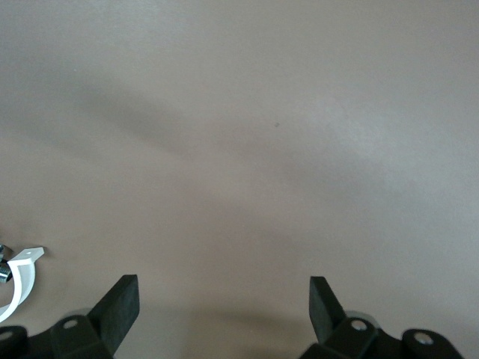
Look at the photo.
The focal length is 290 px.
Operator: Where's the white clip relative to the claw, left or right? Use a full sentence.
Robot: To grasp the white clip, the jaws have to slide left.
